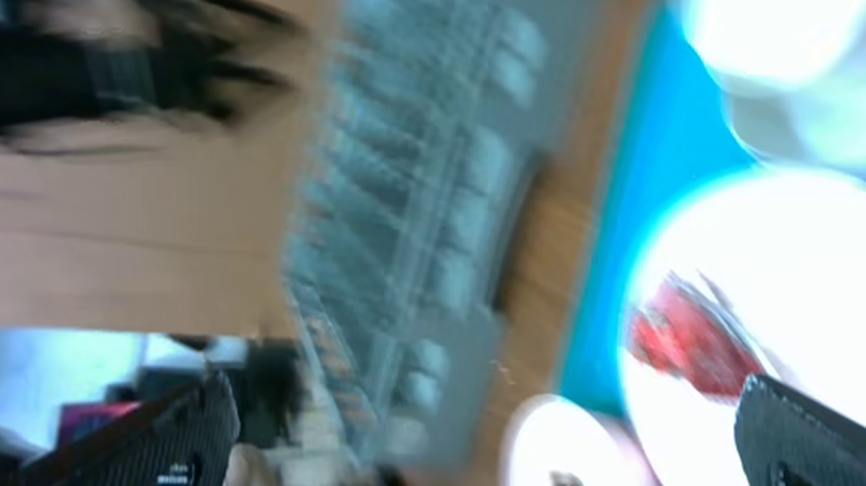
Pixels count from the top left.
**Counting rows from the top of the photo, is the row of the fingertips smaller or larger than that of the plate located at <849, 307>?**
larger

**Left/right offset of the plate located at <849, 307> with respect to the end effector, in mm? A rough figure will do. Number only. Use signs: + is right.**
+172

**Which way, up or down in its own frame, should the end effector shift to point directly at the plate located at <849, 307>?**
down

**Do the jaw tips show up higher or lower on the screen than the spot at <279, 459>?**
higher

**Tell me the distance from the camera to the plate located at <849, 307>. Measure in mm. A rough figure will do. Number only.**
246

